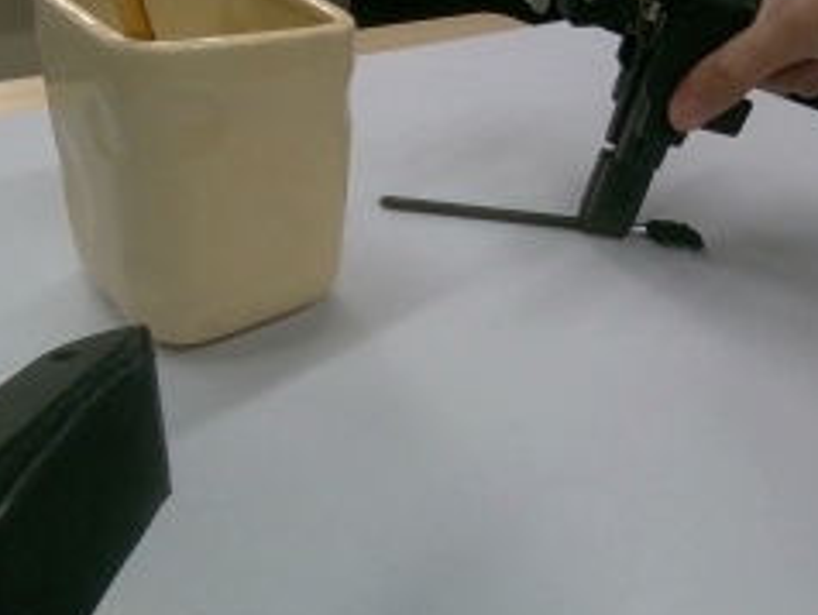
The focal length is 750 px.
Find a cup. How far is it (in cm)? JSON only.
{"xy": [201, 118], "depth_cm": 21.2}
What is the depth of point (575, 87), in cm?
54.2
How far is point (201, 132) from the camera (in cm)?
21.4
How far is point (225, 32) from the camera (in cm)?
28.3
